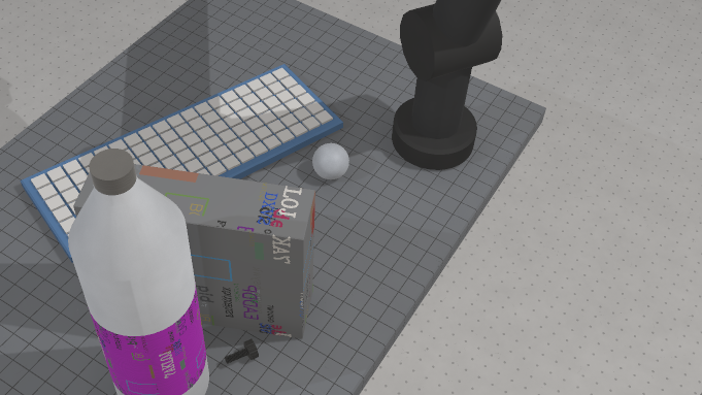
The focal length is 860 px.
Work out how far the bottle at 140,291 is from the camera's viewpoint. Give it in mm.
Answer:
645 millimetres
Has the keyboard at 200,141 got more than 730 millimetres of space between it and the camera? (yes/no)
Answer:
Yes
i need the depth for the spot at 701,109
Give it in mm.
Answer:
2130 millimetres
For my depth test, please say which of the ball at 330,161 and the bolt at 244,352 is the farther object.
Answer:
The ball
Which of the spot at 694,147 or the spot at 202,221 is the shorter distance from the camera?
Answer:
The spot at 202,221
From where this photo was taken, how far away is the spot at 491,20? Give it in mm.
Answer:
906 millimetres
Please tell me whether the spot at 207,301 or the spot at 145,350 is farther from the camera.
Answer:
The spot at 207,301
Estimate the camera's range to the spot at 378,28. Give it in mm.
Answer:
2274 millimetres
